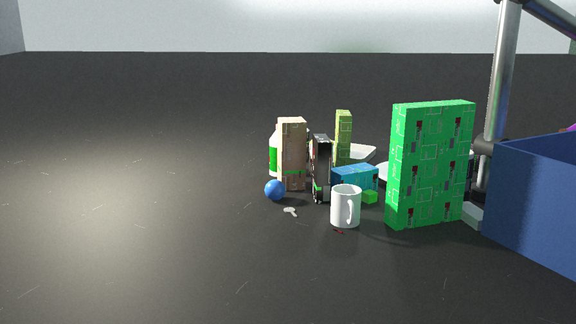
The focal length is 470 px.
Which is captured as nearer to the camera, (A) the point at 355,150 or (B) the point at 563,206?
(B) the point at 563,206

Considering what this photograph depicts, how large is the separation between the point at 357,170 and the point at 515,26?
1.723 feet

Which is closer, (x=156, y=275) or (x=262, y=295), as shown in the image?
(x=262, y=295)

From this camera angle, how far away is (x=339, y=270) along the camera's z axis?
0.934 meters

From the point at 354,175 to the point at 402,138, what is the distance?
25.7cm

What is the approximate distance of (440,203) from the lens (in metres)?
1.129

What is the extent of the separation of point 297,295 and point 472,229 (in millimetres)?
503

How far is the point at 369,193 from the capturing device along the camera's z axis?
126.2 centimetres

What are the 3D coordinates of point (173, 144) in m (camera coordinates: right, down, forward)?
(-0.434, -0.065, 1.783)

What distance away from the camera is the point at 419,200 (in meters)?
1.103

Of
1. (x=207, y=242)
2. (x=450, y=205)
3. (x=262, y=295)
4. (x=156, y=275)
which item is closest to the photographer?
(x=262, y=295)

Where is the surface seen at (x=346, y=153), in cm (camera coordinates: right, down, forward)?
(18.1, -2.5, 146.1)

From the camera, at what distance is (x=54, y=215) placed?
3.846ft

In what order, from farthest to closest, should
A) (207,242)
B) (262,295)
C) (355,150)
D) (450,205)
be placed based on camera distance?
(355,150), (450,205), (207,242), (262,295)

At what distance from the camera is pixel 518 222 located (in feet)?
3.279

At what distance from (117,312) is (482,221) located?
802 mm

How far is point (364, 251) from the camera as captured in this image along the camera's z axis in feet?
3.322

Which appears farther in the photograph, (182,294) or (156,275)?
(156,275)

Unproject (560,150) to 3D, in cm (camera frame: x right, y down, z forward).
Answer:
(65.9, -2.7, 113.6)

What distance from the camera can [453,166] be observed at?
110.9 centimetres

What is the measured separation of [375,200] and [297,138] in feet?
0.889

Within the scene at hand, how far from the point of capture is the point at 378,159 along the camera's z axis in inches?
64.21

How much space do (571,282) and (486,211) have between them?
22.6 cm
